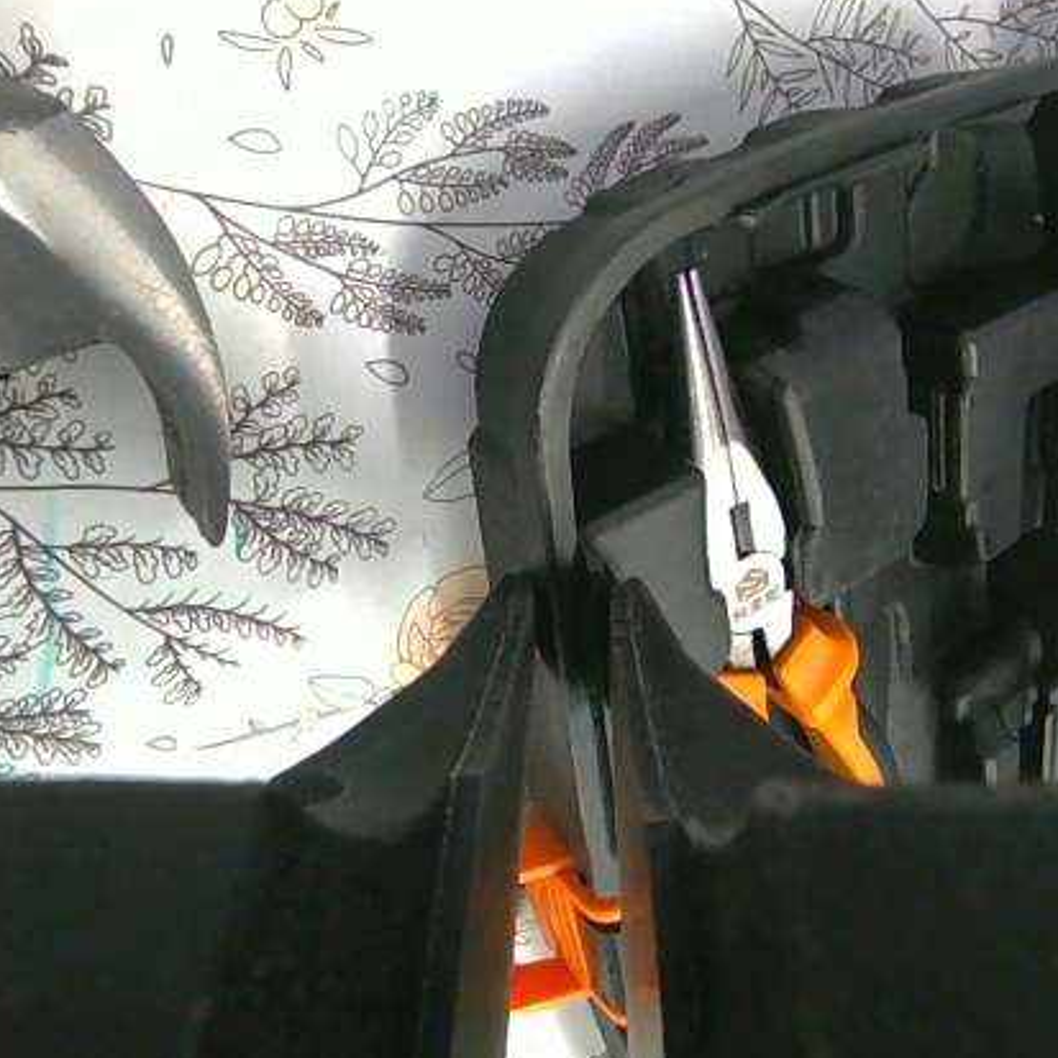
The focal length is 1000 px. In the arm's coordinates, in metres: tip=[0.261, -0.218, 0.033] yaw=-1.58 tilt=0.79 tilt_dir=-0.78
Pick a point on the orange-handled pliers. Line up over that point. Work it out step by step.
Orange-handled pliers: pixel (795, 651)
Spot straight below the gripper: (488, 543)
Gap right in the picture ≈ 0.045 m
Gap up in the picture ≈ -0.022 m
Picture right, in the arm's axes = (cos(yaw), sin(yaw)) = (cos(-1.58), sin(-1.58)) = (-0.009, -1.000)
Picture up, in the arm's axes = (-sin(yaw), cos(yaw)) = (1.000, -0.009)
Move = gap right * picture right + gap up * picture up = 0.045 * (-0.009, -1.000) + (-0.022) * (1.000, -0.009) = (-0.022, -0.045) m
Target = tip + move = (0.261, -0.218) + (-0.022, -0.045) = (0.239, -0.263) m
Length of the move = sqrt((-0.022)^2 + (-0.045)^2) = 0.050 m
Lined up already (within 0.02 m)? 0.050 >= 0.02, so no
